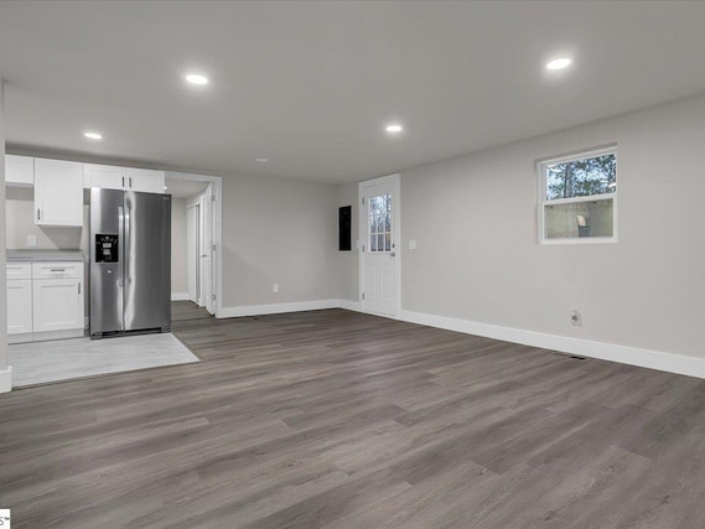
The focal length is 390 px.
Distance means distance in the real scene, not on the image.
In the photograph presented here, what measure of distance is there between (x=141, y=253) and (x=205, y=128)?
6.34 feet

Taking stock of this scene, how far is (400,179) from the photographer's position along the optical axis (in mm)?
6069

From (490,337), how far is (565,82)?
2885 mm

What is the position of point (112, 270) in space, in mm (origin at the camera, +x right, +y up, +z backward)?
(-2948, -76, -4706)

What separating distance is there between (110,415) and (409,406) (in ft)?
6.28

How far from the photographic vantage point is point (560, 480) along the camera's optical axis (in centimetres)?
177

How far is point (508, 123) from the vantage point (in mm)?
3850

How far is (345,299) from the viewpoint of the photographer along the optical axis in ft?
24.1

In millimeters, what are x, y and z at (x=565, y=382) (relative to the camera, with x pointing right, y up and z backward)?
(1683, -930, -3099)

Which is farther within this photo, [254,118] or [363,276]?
[363,276]

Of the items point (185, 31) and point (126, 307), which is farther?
point (126, 307)

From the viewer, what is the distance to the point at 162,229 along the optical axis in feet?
16.4

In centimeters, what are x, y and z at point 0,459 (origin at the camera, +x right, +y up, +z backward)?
(-174, -96, -189)

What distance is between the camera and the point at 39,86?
296cm

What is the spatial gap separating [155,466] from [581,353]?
3845 mm

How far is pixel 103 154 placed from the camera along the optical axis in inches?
197

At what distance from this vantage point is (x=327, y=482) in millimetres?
1722

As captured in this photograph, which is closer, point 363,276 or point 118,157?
point 118,157

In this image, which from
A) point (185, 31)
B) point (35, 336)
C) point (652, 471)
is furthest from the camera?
point (35, 336)

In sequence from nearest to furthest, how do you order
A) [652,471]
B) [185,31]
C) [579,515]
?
[579,515], [652,471], [185,31]

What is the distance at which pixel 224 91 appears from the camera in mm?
3060

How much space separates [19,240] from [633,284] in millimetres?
6859

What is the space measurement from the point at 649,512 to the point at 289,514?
4.65ft
